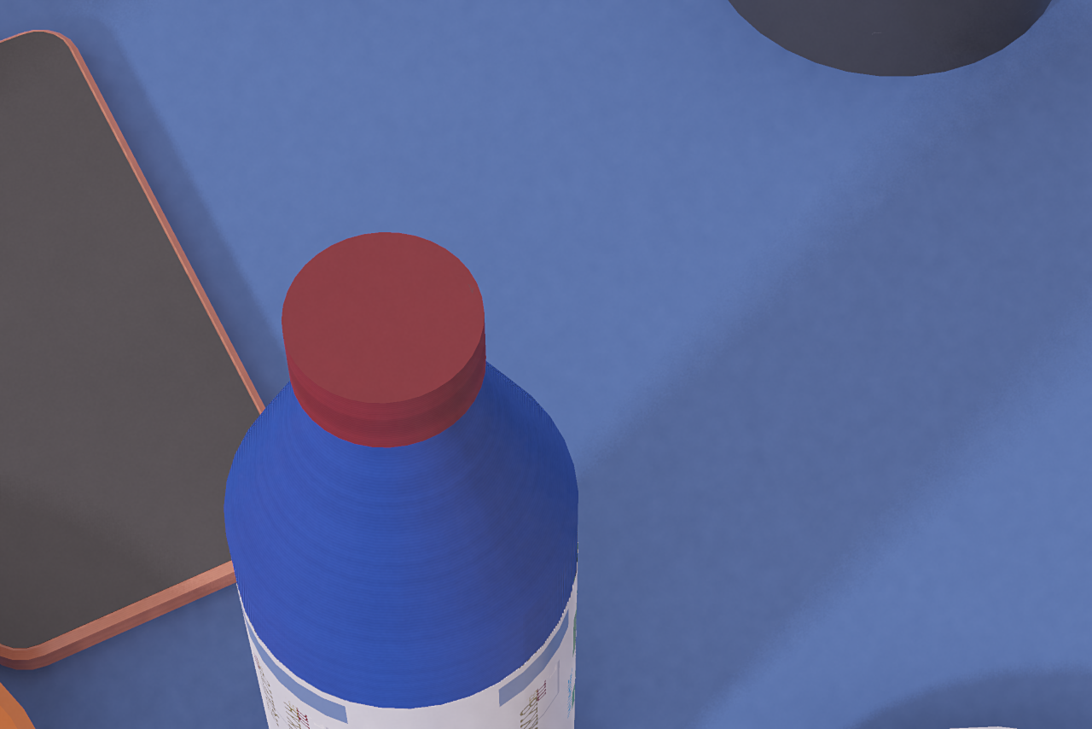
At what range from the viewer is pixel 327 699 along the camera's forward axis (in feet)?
1.443

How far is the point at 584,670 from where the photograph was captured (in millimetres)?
562

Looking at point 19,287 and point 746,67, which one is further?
point 746,67

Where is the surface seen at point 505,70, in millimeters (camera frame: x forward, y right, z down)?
(646, -10, -73)

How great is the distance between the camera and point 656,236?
62.1 centimetres

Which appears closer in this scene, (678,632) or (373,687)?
(373,687)

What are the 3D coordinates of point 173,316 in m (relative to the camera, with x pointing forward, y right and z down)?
(0.599, -0.085, -0.011)

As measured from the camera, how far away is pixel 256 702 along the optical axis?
0.558 meters

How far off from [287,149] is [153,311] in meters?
0.059

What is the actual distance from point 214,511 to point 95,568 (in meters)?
0.028

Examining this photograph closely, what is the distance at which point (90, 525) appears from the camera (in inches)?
22.49

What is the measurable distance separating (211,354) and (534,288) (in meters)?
0.077

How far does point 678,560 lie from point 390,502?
0.183 m

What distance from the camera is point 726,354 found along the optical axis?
0.603 m

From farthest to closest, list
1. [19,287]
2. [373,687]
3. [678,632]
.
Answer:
[19,287], [678,632], [373,687]

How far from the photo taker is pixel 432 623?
41.7 cm

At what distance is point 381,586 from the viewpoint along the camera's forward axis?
1.351ft

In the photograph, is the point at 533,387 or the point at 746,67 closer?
the point at 533,387

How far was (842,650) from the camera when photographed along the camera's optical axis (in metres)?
0.564

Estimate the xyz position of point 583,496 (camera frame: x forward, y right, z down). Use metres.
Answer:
(0.584, 0.008, 0.029)

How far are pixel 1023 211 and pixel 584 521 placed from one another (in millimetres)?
134

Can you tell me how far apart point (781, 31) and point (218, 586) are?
0.652 feet

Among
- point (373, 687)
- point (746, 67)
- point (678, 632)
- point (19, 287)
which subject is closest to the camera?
point (373, 687)
